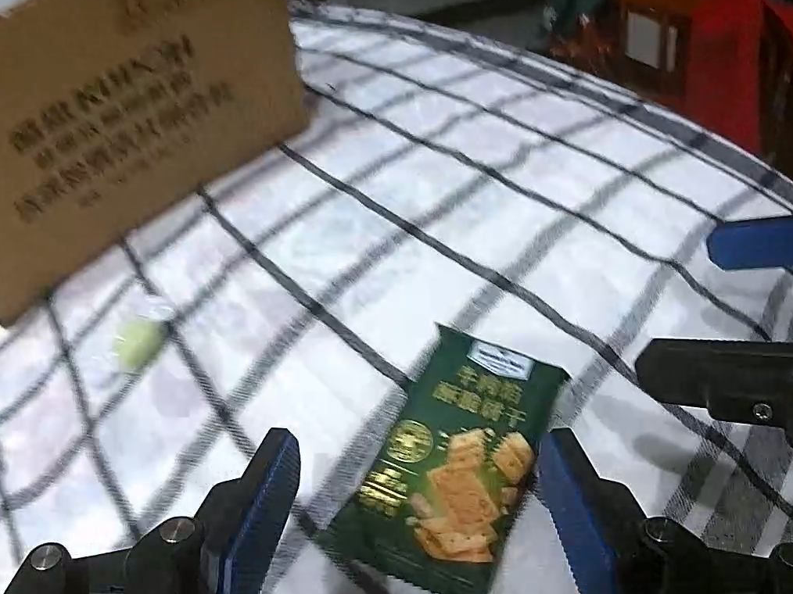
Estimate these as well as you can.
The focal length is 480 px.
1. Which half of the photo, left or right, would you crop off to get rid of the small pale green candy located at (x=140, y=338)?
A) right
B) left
B
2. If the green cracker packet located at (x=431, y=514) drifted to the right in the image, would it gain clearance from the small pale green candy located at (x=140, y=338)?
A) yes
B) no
A
